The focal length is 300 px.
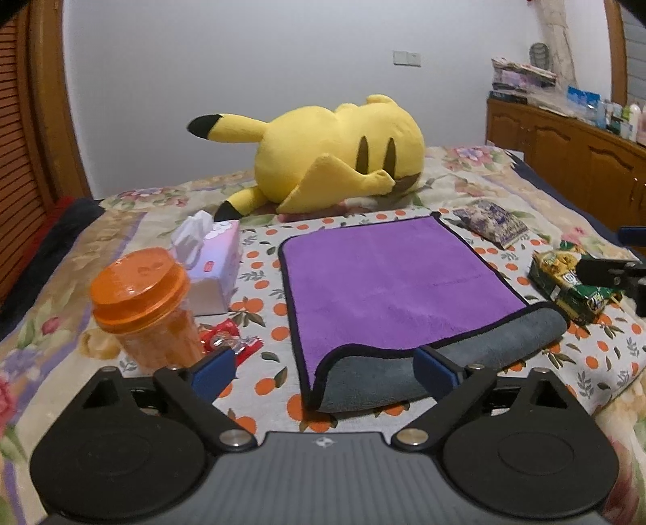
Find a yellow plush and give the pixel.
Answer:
[335, 158]

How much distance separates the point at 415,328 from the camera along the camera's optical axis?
310 mm

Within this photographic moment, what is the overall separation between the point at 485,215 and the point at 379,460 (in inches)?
20.76

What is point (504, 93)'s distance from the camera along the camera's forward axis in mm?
1371

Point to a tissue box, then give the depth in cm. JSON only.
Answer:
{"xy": [210, 263], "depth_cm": 34.3}

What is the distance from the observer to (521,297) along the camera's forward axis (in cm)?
33.9

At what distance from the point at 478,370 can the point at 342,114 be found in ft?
2.135

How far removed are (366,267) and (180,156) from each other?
1.525 meters

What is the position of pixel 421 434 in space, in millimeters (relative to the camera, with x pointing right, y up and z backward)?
(22, -36, -60)

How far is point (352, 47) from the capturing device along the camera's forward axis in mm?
1275

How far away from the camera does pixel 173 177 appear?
1517 millimetres

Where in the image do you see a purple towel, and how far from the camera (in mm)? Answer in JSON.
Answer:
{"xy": [396, 283], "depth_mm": 378}

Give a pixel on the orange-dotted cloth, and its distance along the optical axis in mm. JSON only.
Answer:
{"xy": [267, 291], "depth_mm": 386}

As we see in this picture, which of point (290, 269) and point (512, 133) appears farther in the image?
point (512, 133)

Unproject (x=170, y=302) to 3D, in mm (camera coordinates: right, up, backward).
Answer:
(-104, -16, -184)

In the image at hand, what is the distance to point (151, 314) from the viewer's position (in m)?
0.172

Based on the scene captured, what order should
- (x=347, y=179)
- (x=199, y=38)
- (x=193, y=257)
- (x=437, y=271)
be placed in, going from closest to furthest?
(x=193, y=257) < (x=437, y=271) < (x=347, y=179) < (x=199, y=38)

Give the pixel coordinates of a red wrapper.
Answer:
(226, 343)

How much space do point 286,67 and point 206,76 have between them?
1.417 ft

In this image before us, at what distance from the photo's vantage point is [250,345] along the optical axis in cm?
30.1

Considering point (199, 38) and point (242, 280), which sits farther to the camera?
point (199, 38)

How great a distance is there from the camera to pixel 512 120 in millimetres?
1367

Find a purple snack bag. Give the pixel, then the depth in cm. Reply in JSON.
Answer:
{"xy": [491, 222], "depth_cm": 46.4}
